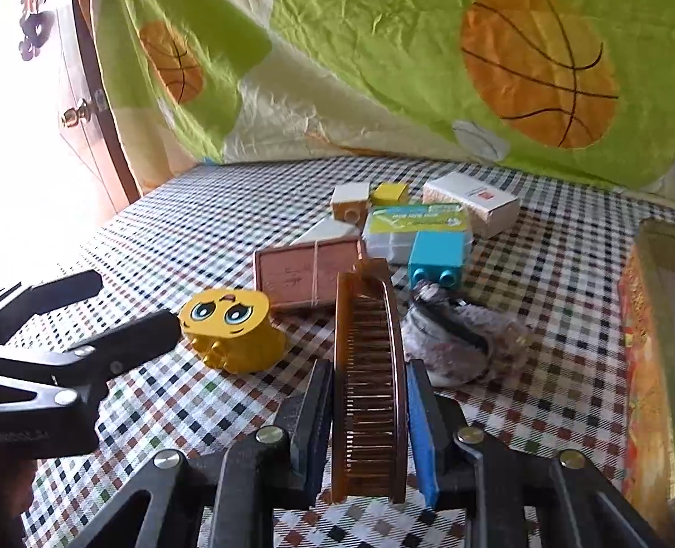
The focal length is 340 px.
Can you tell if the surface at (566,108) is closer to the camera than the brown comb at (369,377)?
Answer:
No
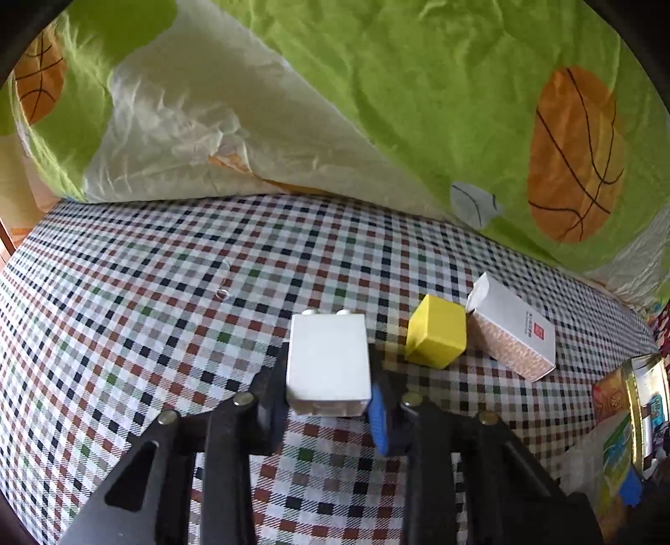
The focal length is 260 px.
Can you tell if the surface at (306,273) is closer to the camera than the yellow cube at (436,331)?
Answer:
No
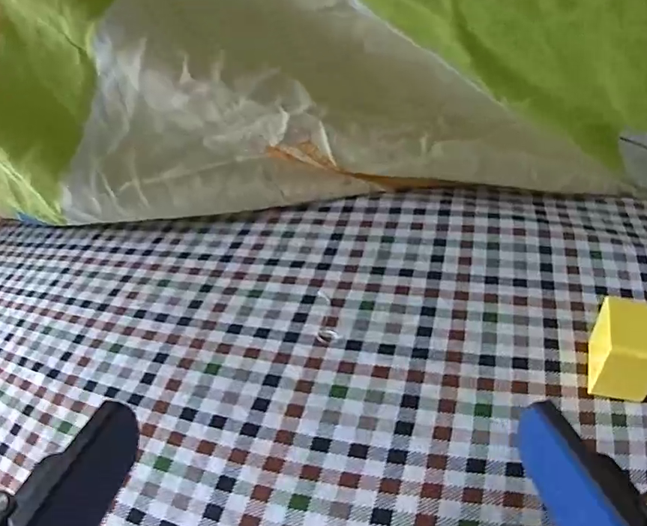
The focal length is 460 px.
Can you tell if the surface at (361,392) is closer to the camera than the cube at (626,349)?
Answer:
No
